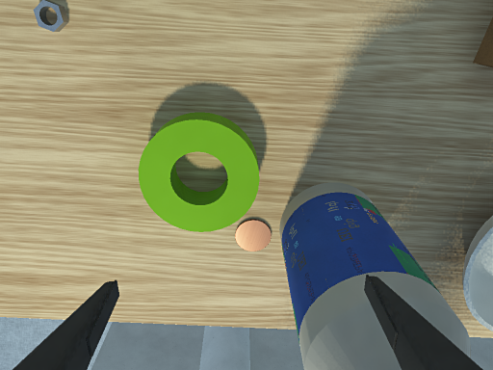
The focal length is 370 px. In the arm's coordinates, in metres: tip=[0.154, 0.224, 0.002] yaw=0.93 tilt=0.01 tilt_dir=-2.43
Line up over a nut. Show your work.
Nut: pixel (42, 18)
Going straight down, the gripper lands at: (242, 170)
Error right in the picture ~ -0.100 m
Error up in the picture ~ 0.077 m
Picture right, in the arm's axes = (cos(yaw), sin(yaw)) = (cos(0.93), sin(0.93)) = (0.598, 0.802)
Picture up, in the arm's axes = (-sin(yaw), cos(yaw)) = (-0.802, 0.598)
Move = error right * picture right + error up * picture up = -0.100 * (0.598, 0.802) + 0.077 * (-0.802, 0.598) = (-0.122, -0.034) m
Target = tip + move = (0.154, 0.224) + (-0.122, -0.034) = (0.032, 0.190) m
Length of the move = sqrt((-0.122)**2 + (-0.034)**2) = 0.127 m
Lined up to begin with (within 0.02 m)? 0.127 >= 0.02, so no
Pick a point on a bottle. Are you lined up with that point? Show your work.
Bottle: pixel (334, 277)
Going straight down, the gripper lands at: (242, 170)
Error right in the picture ~ 0.037 m
Error up in the picture ~ -0.021 m
Picture right, in the arm's axes = (cos(yaw), sin(yaw)) = (cos(0.93), sin(0.93)) = (0.598, 0.802)
Picture up, in the arm's axes = (-sin(yaw), cos(yaw)) = (-0.802, 0.598)
Move = error right * picture right + error up * picture up = 0.037 * (0.598, 0.802) + (-0.021) * (-0.802, 0.598) = (0.039, 0.017) m
Target = tip + move = (0.154, 0.224) + (0.039, 0.017) = (0.193, 0.241) m
Length of the move = sqrt(0.039**2 + 0.017**2) = 0.043 m
Lined up (within 0.02 m)? 0.043 >= 0.02, so no
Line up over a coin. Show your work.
Coin: pixel (252, 234)
Going straight down, the gripper lands at: (242, 170)
Error right in the picture ~ 0.006 m
Error up in the picture ~ -0.050 m
Picture right, in the arm's axes = (cos(yaw), sin(yaw)) = (cos(0.93), sin(0.93)) = (0.598, 0.802)
Picture up, in the arm's axes = (-sin(yaw), cos(yaw)) = (-0.802, 0.598)
Move = error right * picture right + error up * picture up = 0.006 * (0.598, 0.802) + (-0.050) * (-0.802, 0.598) = (0.044, -0.025) m
Target = tip + move = (0.154, 0.224) + (0.044, -0.025) = (0.198, 0.199) m
Length of the move = sqrt(0.044**2 + (-0.025)**2) = 0.051 m
Lined up to begin with (within 0.02 m)? 0.051 >= 0.02, so no
